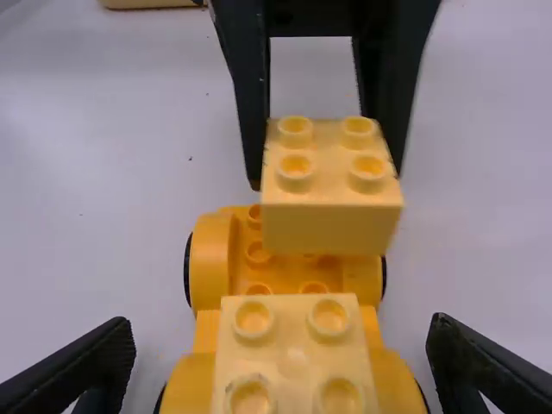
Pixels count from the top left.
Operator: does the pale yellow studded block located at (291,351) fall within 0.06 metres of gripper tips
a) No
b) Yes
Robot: b)
